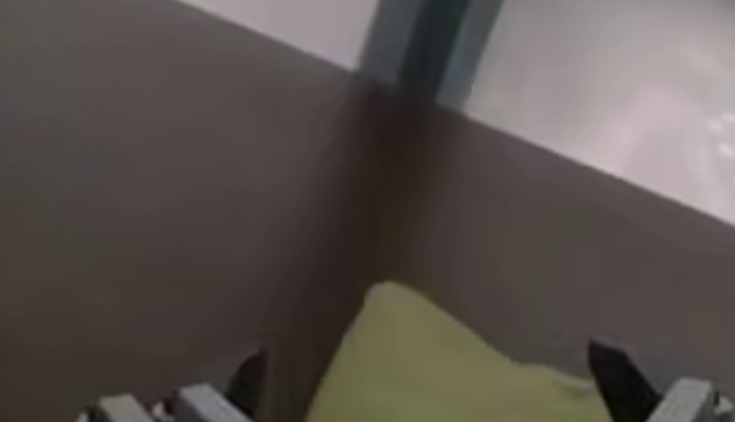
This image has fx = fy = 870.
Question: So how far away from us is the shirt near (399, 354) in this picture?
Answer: about 318 millimetres

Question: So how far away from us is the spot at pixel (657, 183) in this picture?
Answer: about 754 millimetres

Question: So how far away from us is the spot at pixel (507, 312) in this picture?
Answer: about 373 millimetres

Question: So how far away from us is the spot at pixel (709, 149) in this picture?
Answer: about 734 millimetres

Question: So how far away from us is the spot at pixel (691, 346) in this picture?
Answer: about 396 millimetres

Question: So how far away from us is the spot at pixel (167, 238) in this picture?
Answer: about 344 millimetres

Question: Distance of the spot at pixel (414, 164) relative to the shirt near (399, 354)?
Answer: about 180 millimetres

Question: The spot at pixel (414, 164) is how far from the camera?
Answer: about 480 millimetres

